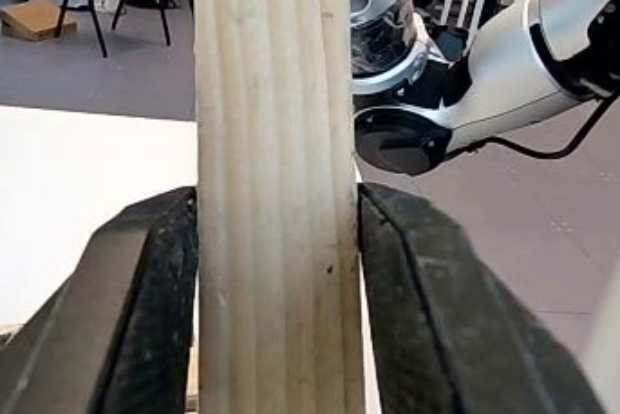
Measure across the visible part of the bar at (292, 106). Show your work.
Real size ≈ 2.7 cm
Opposite edges: (196, 108), (352, 106)
Size in pixels = √((352 − 196)² + (108 − 106)²) = 156 px
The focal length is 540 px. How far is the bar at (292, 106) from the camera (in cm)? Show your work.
Distance = focal length × real size / size in pixels = 540 × 2.7 / 156 = 9.3 cm
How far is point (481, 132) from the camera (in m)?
0.370
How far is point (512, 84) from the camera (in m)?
0.348
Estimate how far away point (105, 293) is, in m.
0.064
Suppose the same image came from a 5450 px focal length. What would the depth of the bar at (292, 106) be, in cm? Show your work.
Distance = focal length × real size / size in pixels = 5450 × 2.7 / 156 = 94.3 cm
